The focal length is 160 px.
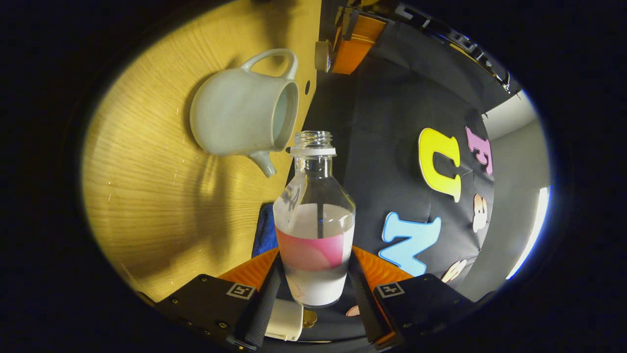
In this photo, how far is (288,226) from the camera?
0.088 metres

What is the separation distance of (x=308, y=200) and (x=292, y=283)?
0.297ft

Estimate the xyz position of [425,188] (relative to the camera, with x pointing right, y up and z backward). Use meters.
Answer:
(0.432, -0.035, -0.487)

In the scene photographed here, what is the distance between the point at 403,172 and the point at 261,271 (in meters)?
0.549

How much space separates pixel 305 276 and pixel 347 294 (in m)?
0.599

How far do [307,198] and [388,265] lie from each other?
83 mm

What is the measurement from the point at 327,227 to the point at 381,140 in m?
0.518

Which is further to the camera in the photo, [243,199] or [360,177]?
[360,177]

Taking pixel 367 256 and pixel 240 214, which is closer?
pixel 367 256

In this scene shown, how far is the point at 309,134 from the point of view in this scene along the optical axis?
9.0cm

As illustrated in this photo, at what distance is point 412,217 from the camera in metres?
0.478

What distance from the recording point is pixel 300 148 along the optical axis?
3.62 inches

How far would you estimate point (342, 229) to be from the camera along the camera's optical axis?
0.087 m

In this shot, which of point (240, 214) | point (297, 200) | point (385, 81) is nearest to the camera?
point (297, 200)

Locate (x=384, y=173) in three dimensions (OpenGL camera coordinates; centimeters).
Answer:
(23.9, 2.6, -49.0)

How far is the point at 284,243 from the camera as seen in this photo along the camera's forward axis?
9.3cm

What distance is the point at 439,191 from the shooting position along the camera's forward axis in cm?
46.7

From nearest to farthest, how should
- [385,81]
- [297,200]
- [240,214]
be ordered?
[297,200] < [240,214] < [385,81]

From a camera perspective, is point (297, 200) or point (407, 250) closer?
point (297, 200)

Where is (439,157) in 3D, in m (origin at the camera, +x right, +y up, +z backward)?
(0.522, 0.109, -0.483)

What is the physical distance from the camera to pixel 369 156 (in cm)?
49.7

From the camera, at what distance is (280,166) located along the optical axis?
1.349ft

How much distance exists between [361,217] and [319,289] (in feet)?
1.344
